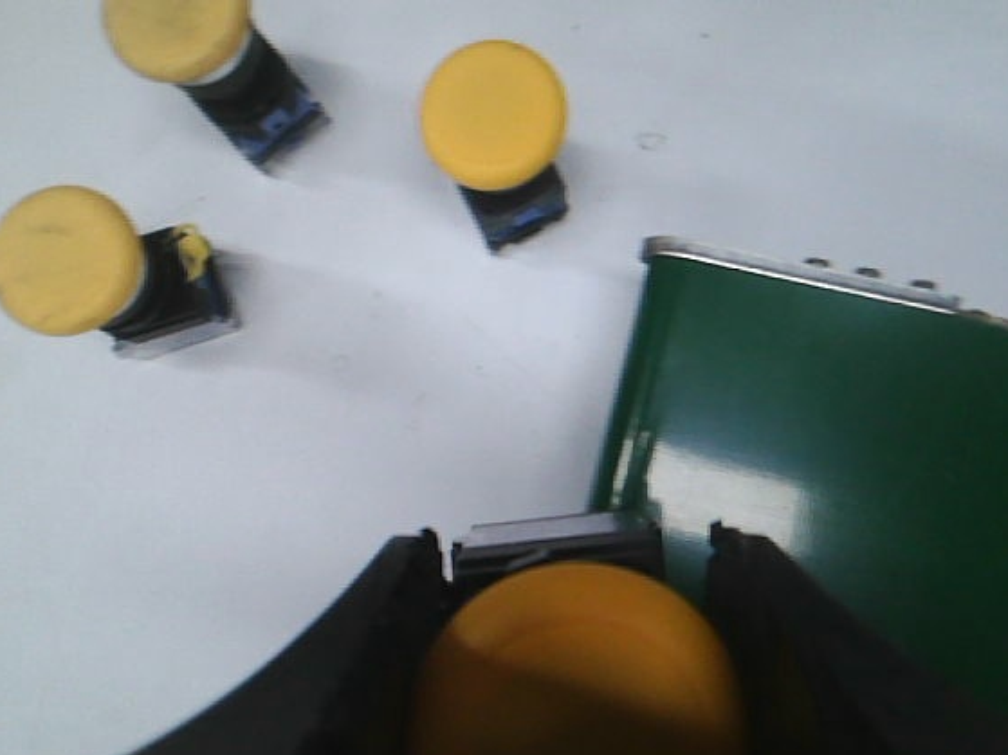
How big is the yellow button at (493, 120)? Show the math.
Actual span ≈ 3.8 cm
Edge pixels: (493, 40), (493, 190)
Span in the image = 190 - 40 = 150 px
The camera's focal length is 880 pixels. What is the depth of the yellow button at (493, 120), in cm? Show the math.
Distance from the camera = focal length * actual span / span in the image = 880 * 3.8 / 150 = 22.3 cm
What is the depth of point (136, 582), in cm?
29.3
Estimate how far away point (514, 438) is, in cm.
29.4
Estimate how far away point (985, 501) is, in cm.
22.7
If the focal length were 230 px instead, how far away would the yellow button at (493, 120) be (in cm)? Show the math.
Distance from the camera = focal length * actual span / span in the image = 230 * 3.8 / 150 = 5.8 cm
